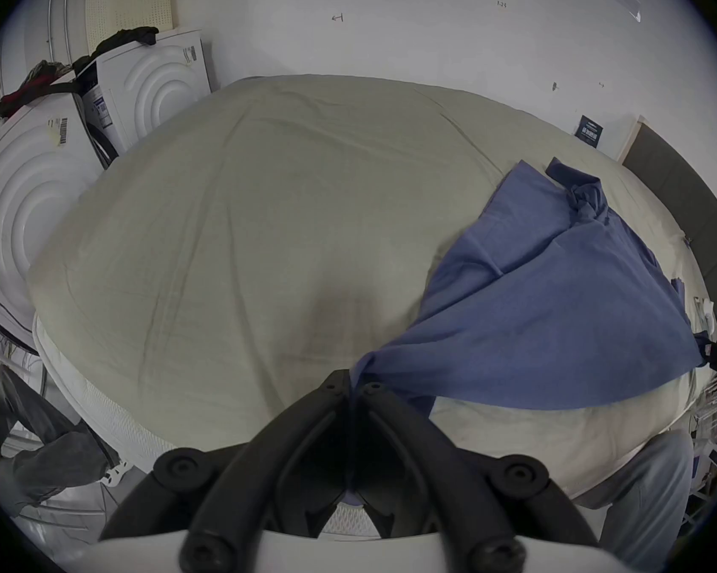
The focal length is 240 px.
Q: Quick one: the spot at (423, 101) nearer the lens than the spot at (316, 443)?
A: nope
Q: The spot at (204, 120) — depth?
A: roughly 400 mm
Q: Which sits closer to the camera, the spot at (471, 241) or the spot at (558, 173), in this frame?
A: the spot at (471, 241)
